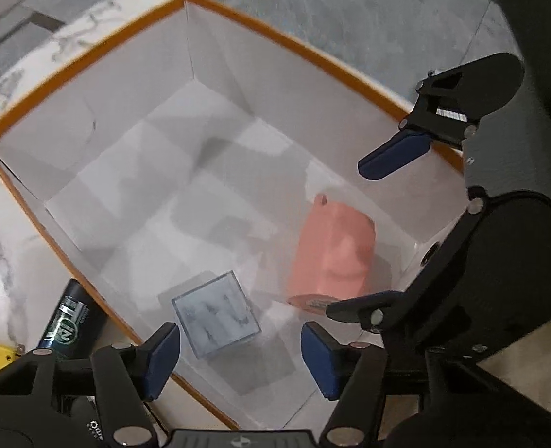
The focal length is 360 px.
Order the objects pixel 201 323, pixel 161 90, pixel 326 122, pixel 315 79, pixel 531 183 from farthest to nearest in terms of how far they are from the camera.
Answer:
pixel 161 90, pixel 326 122, pixel 315 79, pixel 201 323, pixel 531 183

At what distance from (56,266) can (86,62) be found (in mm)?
172

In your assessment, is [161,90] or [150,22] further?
[161,90]

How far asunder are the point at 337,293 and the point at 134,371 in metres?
0.158

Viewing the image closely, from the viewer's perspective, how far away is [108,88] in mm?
262

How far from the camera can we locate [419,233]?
30.3cm

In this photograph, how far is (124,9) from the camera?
418 mm

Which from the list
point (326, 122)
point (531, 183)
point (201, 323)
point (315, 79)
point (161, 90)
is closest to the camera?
point (531, 183)

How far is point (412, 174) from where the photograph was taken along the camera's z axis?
0.263 metres

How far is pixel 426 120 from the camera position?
7.19 inches

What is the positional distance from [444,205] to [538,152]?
156 mm

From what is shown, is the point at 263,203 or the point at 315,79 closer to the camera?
the point at 315,79

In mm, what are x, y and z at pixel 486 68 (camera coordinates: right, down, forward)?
(110, -80, 152)

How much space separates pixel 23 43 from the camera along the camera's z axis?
956 millimetres

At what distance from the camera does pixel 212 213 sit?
302 mm

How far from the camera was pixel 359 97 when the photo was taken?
9.60 inches

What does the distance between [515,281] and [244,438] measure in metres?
0.095

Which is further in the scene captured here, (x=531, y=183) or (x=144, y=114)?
(x=144, y=114)

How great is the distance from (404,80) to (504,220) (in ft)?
3.368

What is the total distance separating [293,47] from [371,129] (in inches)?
3.30

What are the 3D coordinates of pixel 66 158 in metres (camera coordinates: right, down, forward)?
(-0.175, -0.058, 0.268)

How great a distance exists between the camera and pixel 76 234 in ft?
0.910

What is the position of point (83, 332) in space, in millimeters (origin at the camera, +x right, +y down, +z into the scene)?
(-136, 77, 224)
